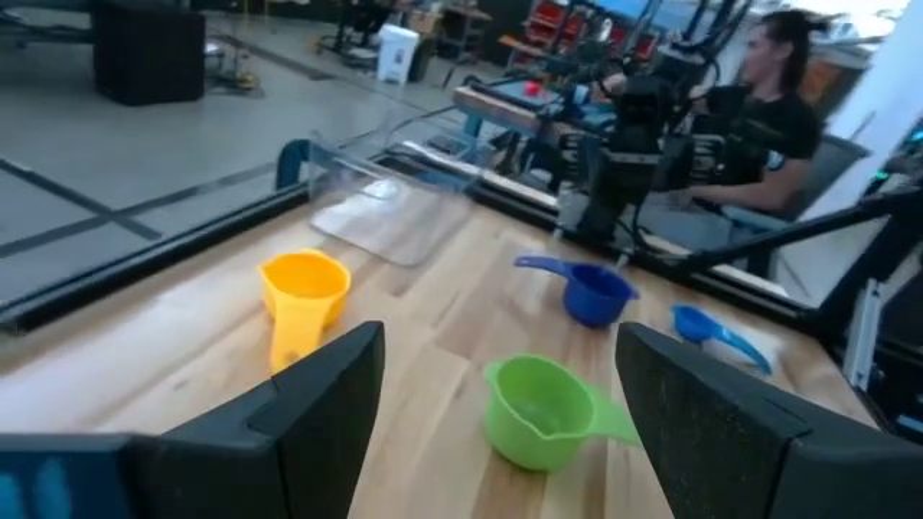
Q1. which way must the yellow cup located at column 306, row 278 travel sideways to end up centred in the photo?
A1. right

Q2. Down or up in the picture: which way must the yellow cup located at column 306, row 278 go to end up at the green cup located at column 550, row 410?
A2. down

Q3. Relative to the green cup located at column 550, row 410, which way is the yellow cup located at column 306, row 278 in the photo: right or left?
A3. left

